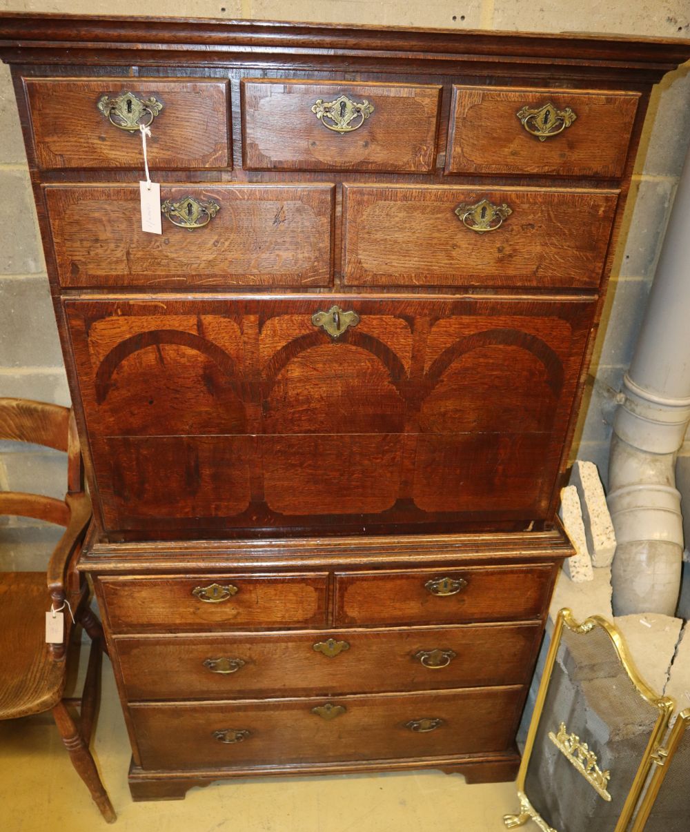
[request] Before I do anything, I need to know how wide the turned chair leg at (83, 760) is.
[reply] Best guess: 0.05 m.
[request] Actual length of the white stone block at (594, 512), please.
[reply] close to 0.27 m
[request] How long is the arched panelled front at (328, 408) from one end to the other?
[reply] 0.98 m end to end.
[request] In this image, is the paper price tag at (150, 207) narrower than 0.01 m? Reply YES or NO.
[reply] NO
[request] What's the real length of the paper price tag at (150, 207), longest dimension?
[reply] It's 0.09 m long.
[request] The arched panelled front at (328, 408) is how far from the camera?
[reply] Around 1.93 m.
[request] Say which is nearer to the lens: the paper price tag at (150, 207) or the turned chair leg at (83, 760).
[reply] The paper price tag is nearer the lens.
